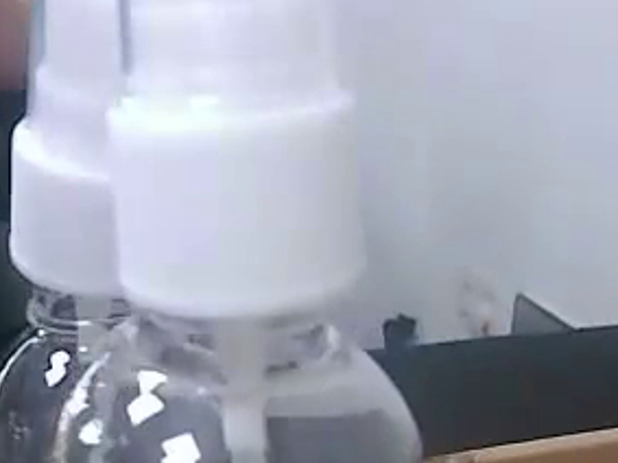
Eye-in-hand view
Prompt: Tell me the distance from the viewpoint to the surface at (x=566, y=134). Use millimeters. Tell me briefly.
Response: The surface at (x=566, y=134) sits 1300 millimeters from the camera.

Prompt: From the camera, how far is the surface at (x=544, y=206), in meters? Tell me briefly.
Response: In camera coordinates, the surface at (x=544, y=206) has a depth of 1.367 meters.

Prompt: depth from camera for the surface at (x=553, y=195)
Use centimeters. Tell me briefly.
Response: The camera sees the surface at (x=553, y=195) at a depth of 134.1 centimeters.

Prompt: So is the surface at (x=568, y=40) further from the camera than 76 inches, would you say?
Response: no

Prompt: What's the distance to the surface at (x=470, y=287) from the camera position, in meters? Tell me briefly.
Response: Looking through the camera, the surface at (x=470, y=287) is about 1.584 meters away.

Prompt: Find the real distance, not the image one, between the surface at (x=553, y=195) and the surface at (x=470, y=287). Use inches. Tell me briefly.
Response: The Euclidean distance from the surface at (x=553, y=195) to the surface at (x=470, y=287) measures 11.2 inches.

